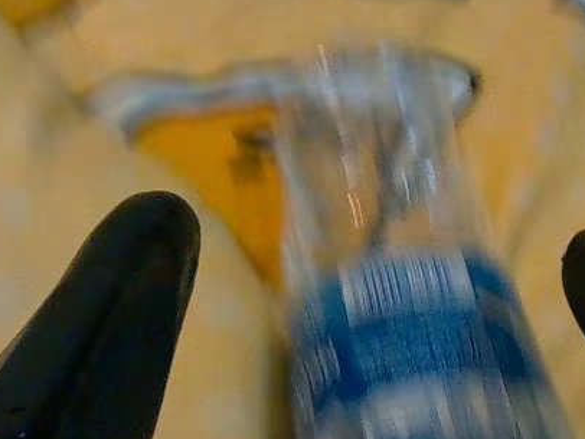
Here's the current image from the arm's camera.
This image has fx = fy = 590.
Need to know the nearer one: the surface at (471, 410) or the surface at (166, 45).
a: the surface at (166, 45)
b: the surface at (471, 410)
b
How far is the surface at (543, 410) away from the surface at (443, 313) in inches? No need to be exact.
1 inch
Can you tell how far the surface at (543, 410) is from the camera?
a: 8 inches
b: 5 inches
b
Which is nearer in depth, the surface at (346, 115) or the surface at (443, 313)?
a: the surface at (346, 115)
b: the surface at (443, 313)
b
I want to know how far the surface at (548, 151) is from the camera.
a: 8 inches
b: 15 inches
a
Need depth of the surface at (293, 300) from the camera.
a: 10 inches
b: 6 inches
b
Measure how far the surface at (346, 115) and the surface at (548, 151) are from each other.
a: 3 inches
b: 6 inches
a
